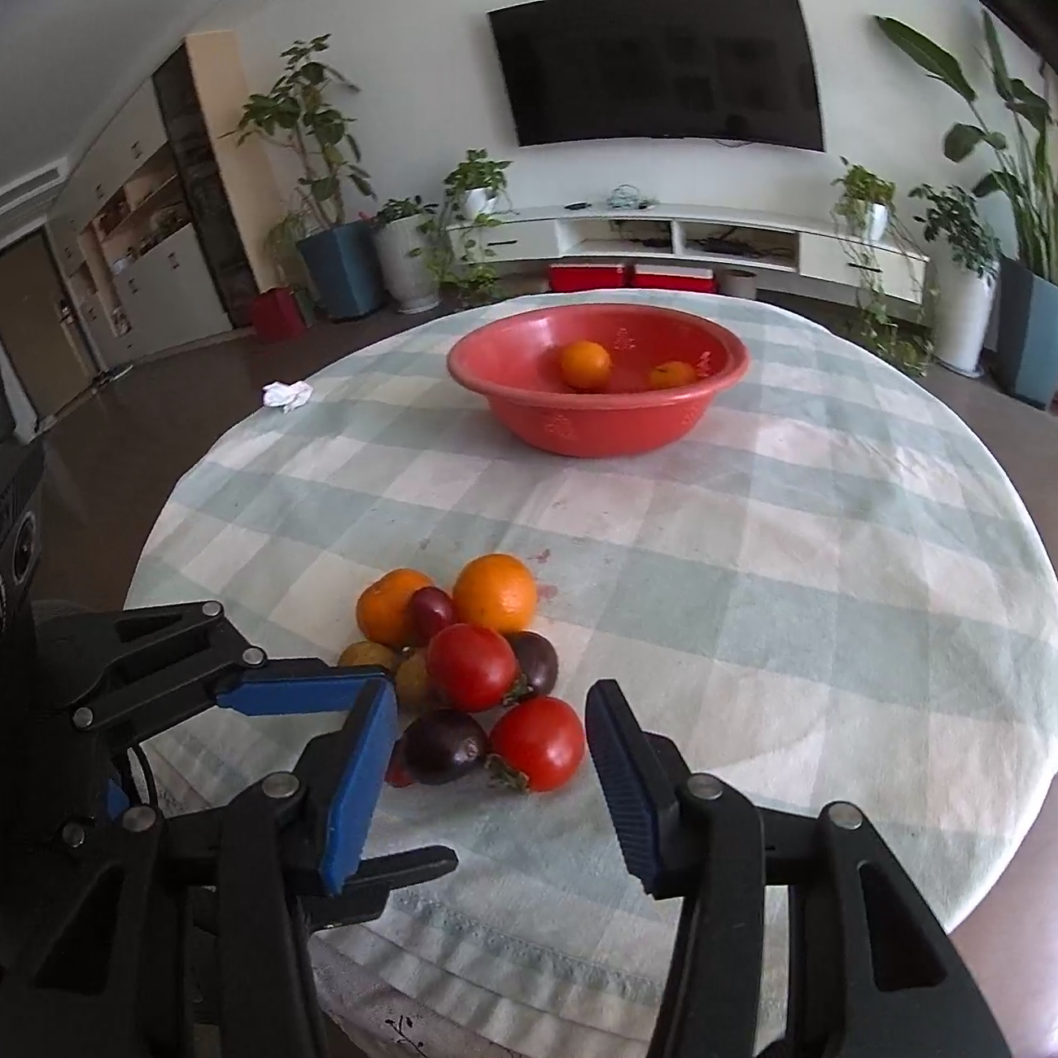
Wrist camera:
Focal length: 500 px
**Question:** If you measured straight from the red plastic basin at pixel (x=505, y=361) to the white tissue at pixel (x=279, y=395) with a ruler, what would you get?
**Answer:** 9.0 in

**Question:** need width of the tomato at pixel (x=469, y=662)
**Answer:** 1.2 in

**Question:** closer to camera: the tomato at pixel (x=469, y=662) or the white tissue?
**Answer:** the tomato

